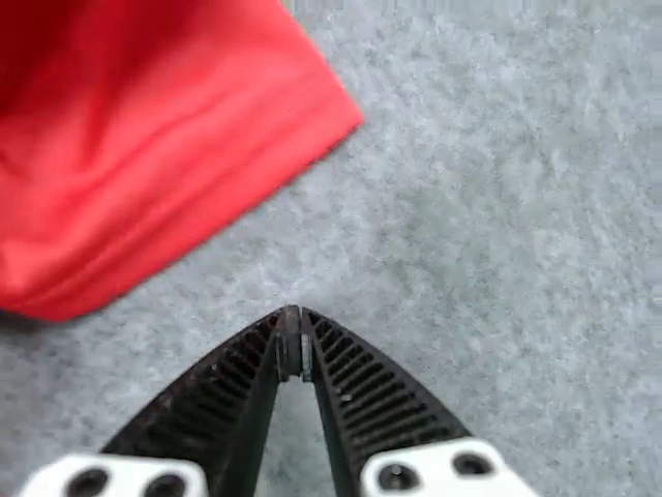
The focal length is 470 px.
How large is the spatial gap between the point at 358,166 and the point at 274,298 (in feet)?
0.176

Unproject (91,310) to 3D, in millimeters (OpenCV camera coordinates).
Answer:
(-63, 19, 132)

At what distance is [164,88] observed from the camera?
14.0cm

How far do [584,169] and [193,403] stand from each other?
18.0 centimetres

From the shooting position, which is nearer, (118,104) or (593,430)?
(118,104)

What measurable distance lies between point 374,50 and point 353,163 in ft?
0.134

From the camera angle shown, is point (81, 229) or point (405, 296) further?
point (405, 296)

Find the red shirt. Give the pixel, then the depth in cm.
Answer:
[134,135], 13.5 cm

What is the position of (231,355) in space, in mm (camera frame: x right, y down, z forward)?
(-20, 26, 109)

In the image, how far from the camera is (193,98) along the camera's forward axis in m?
0.141

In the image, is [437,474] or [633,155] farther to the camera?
[633,155]

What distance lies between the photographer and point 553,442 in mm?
193

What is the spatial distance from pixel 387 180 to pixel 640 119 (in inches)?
5.03

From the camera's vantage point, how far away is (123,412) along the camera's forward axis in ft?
0.453

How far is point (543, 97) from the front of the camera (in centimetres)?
18.8

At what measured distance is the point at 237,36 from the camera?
0.146 m

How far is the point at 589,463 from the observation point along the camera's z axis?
0.200 metres

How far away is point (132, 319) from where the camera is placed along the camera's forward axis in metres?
0.140
